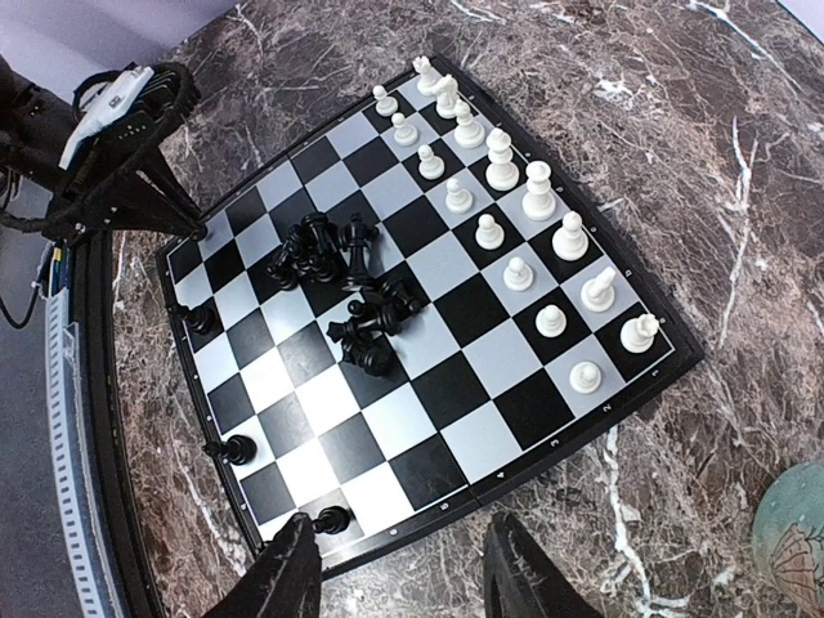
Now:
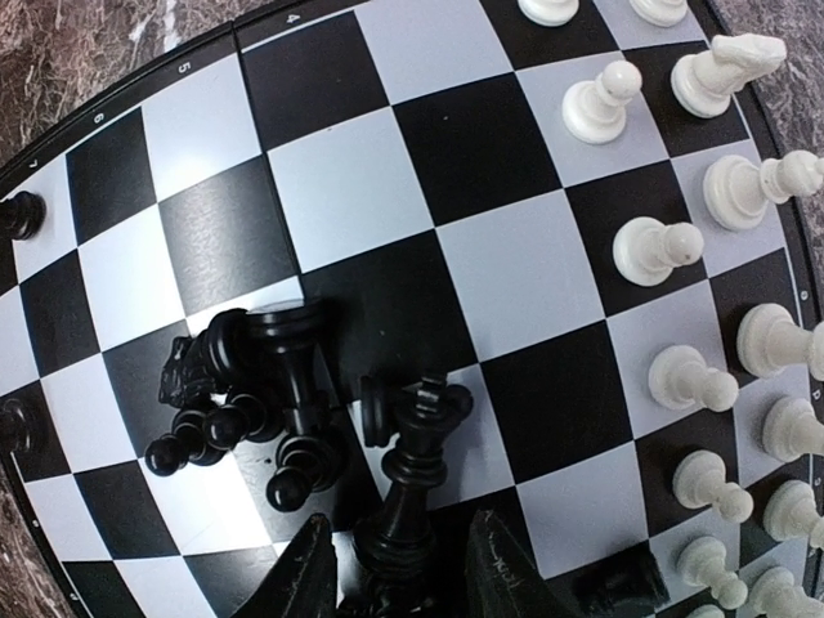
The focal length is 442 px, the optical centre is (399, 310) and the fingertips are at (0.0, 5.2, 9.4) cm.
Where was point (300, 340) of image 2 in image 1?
[317, 221]
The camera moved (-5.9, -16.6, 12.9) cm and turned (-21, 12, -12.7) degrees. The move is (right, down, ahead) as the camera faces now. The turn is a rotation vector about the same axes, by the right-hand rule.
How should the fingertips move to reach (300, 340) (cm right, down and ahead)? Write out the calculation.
Same point in image 1: (317, 221)
Lens distortion: small
Corrected for the turn = (317, 221) rotated by (21, -12, 12.7) degrees = (240, -16)
Shift in y = -16 - 340 = -356 px
Pixels from centre = -16 - 310 = -326 px
Depth = (focal length * move down - pixels from centre * move ahead) / shift = (442 * (-16.6) - (-326) * 12.9) / (-356) = (-7337.2 - (-4205.4)) / (-356) = -3131.8 / (-356) = 8.8 cm
Right of the camera = (x - centre x) * depth / focal length = (300 - 399) * 8.8 / 442 = -2.0 cm
Down from the camera = (y - centre y) * depth / focal length = (340 - 310) * 8.8 / 442 = 0.6 cm
Offset = (right, down, depth) - fingertips = (-2.0, 0.6, 8.8) - (0.0, 5.2, 9.4) = (-2.0, -4.6, -0.6) cm
Would the fingertips close on that exact spot? no
